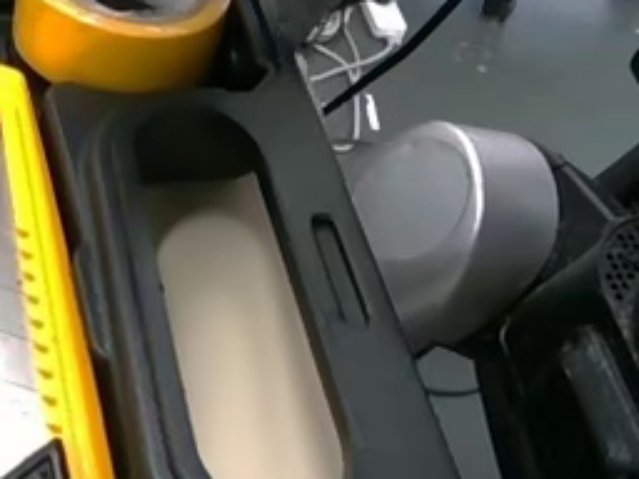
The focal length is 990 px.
Question: Between the surface at <228, 275> and the surface at <165, 108>, what's the distance?
Answer: 3.8 centimetres

Question: Report the depth value at the surface at <165, 108>.
Answer: 20.3 centimetres

Question: What is the distance between the camera and the surface at <313, 130>?
Answer: 21.1 centimetres

Question: Distance from camera to the surface at <625, 385>: does it exceed 20 centimetres?
Answer: yes

Question: At what distance from the camera does the surface at <23, 215> appear?
Answer: 18.6 centimetres

Question: Depth to the surface at <173, 53>, please.
Answer: 21.1 centimetres

